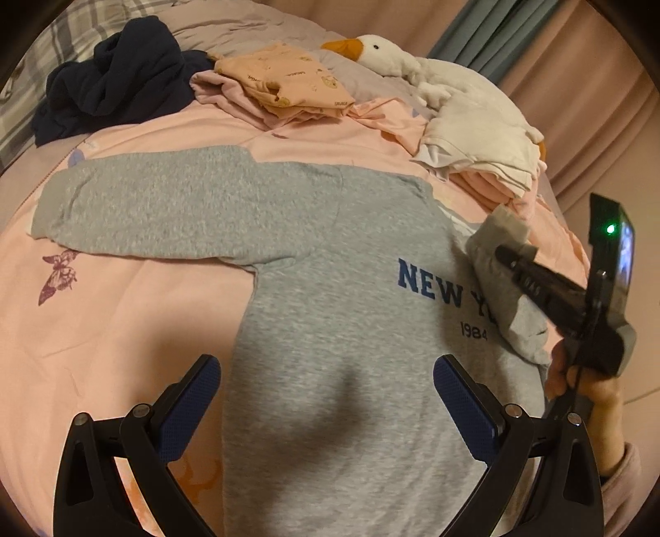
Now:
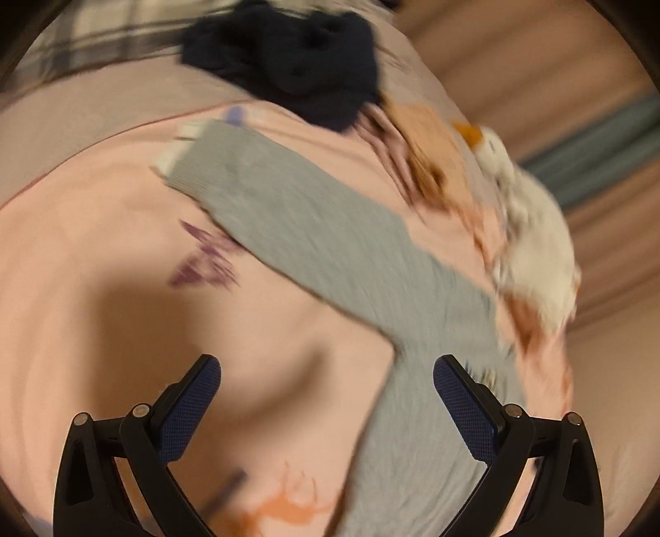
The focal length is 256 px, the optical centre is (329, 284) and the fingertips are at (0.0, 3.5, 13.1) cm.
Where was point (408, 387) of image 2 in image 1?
[276, 311]
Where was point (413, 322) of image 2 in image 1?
[274, 238]
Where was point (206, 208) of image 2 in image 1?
[52, 239]
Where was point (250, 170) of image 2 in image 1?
[77, 192]
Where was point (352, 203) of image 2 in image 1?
[173, 163]
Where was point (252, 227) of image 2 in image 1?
[81, 232]
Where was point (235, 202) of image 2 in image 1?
[69, 222]
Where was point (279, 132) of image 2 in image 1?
[111, 147]
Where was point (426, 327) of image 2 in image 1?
[299, 237]
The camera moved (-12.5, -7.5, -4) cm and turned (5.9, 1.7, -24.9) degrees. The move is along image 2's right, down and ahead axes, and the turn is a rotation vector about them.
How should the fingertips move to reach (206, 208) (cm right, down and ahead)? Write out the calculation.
In image 1: (52, 239)
Lens distortion: too large to triangulate
Depth ~ 16.3 cm
Right of the camera ~ -8.9 cm
Down from the camera ~ -5.5 cm
Offset = (right, down, depth) - fingertips = (-8.9, -5.5, 16.3) - (0.0, 3.5, 13.1) = (-8.9, -9.0, 3.2) cm
If I closed now, would that point be between the fingertips? no
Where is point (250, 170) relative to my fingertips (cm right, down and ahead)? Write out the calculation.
In image 1: (77, 192)
Lens distortion: too large to triangulate
Depth ~ 19.0 cm
Right of the camera ~ -6.5 cm
Down from the camera ~ -9.4 cm
Offset = (right, down, depth) - fingertips = (-6.5, -9.4, 19.0) - (0.0, 3.5, 13.1) = (-6.5, -12.9, 5.9) cm
If I closed now, would that point be between the fingertips? no
